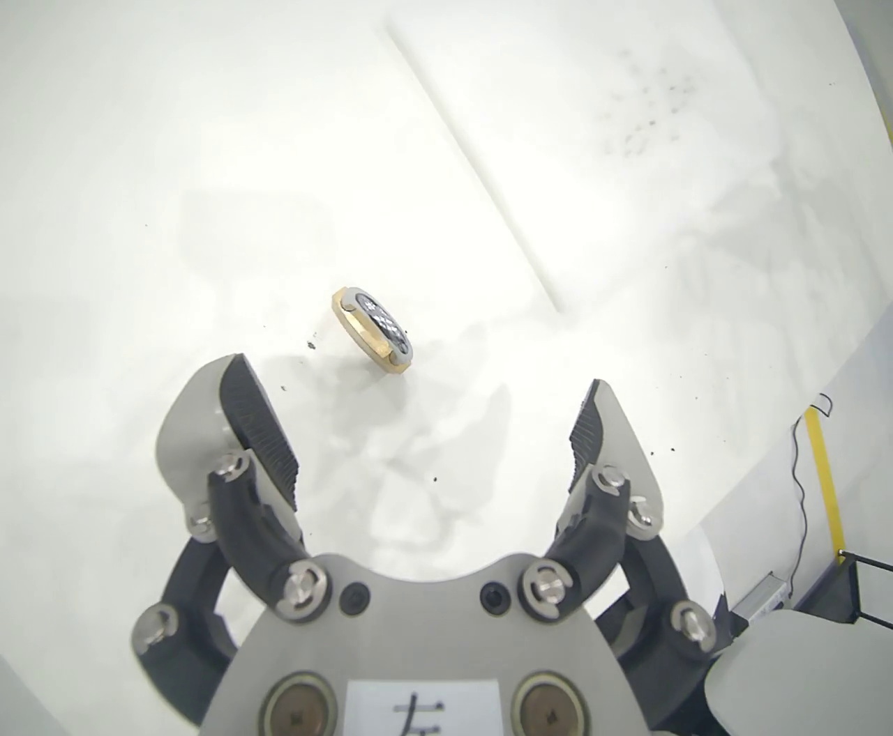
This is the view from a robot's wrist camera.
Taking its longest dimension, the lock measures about 4.6 cm.
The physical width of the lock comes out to 2.1 cm.
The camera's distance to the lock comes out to 14.9 cm.
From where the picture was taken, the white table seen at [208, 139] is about 15.4 cm away.
